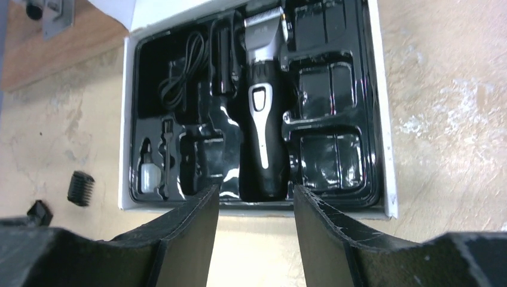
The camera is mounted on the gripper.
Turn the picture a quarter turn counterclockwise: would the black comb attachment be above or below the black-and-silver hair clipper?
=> below
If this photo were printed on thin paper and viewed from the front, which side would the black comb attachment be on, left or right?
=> left
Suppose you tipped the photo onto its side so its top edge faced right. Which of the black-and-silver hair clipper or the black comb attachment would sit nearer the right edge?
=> the black-and-silver hair clipper
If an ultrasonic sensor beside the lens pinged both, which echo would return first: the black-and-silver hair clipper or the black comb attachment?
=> the black-and-silver hair clipper
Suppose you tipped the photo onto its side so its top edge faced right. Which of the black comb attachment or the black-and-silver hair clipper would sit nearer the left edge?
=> the black comb attachment
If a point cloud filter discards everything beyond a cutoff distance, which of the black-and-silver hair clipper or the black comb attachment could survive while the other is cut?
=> the black-and-silver hair clipper
